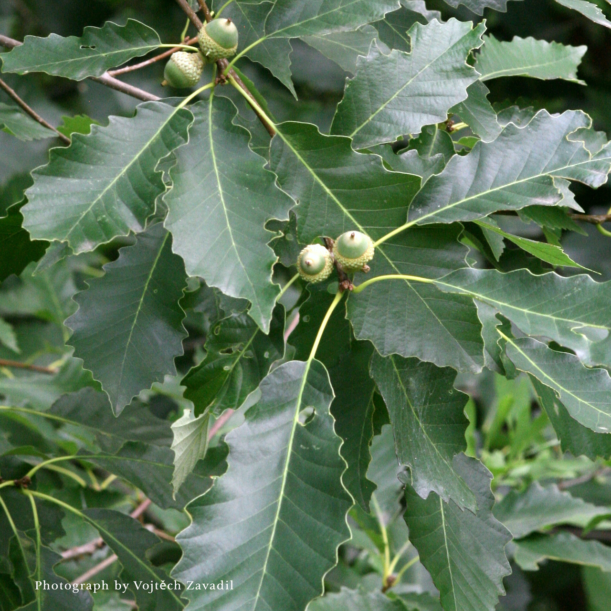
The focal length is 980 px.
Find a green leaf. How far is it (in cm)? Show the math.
Pixel: (226, 208)
Endpoints: (204, 102), (264, 331)
Size in the image = √((264 - 204)² + (331 - 102)²) = 237 px
Real size ≈ 10.4 cm
Distance = focal length × real size / size in the image = 980 × 10.4 / 237 = 43.0 cm
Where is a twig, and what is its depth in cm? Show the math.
Pixel: (150, 60)
Endpoints: (110, 76), (196, 39)
Size in the image = √((196 - 110)² + (76 - 39)²) = 94 px
Real size ≈ 4.8 cm
Distance = focal length × real size / size in the image = 980 × 4.8 / 94 = 50.0 cm
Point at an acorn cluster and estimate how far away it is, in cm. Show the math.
Pixel: (342, 253)
Endpoints: (298, 269), (373, 244)
Size in the image = √((373 - 298)² + (269 - 244)²) = 79 px
Real size ≈ 3.6 cm
Distance = focal length × real size / size in the image = 980 × 3.6 / 79 = 44.7 cm
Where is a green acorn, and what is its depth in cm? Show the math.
Pixel: (218, 39)
Endpoints: (207, 60), (228, 19)
Size in the image = √((228 - 207)² + (60 - 19)²) = 46 px
Real size ≈ 2.2 cm
Distance = focal length × real size / size in the image = 980 × 2.2 / 46 = 46.9 cm
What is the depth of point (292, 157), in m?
0.461
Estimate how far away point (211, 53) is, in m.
0.463
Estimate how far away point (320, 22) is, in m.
0.468
